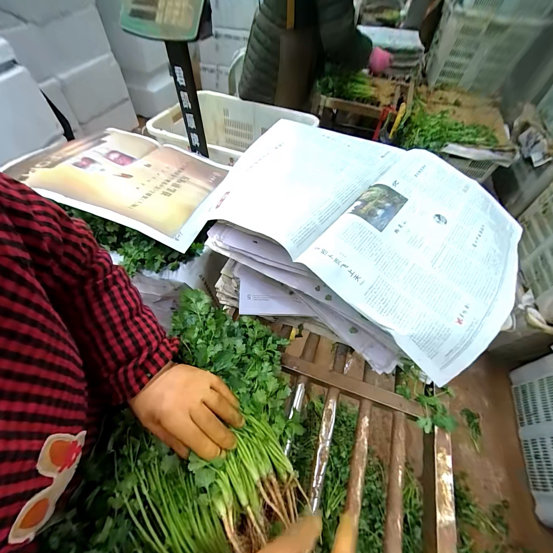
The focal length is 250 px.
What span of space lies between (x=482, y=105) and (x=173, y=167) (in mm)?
2015

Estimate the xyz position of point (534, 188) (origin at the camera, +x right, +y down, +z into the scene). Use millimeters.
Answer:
(1384, -473, 1359)

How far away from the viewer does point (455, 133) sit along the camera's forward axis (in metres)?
1.266

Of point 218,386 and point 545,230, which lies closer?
point 218,386

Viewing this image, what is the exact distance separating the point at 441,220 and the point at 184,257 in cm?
50.2

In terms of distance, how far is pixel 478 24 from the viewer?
144.4cm

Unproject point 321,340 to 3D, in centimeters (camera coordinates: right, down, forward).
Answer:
(9.1, 13.0, 51.7)

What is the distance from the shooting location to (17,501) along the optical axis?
0.175 m

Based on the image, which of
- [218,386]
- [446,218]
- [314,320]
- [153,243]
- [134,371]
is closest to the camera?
[134,371]

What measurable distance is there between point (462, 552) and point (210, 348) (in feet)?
4.447

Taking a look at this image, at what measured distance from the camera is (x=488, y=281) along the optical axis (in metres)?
0.362

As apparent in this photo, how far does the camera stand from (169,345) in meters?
0.353

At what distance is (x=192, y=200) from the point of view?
2.062ft

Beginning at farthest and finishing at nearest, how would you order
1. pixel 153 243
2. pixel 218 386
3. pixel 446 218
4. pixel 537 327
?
pixel 537 327
pixel 153 243
pixel 446 218
pixel 218 386

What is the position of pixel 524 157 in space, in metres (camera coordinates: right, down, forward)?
(1.422, -0.682, 1.453)

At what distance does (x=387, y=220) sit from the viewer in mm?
394

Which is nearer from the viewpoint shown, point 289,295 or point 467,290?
point 467,290

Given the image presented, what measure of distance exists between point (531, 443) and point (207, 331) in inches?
60.38

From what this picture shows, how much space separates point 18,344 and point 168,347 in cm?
17.5

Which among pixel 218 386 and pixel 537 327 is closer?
pixel 218 386

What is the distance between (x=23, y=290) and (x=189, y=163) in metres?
0.663

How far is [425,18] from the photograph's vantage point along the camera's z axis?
1839 millimetres

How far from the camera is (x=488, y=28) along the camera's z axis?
4.794 ft
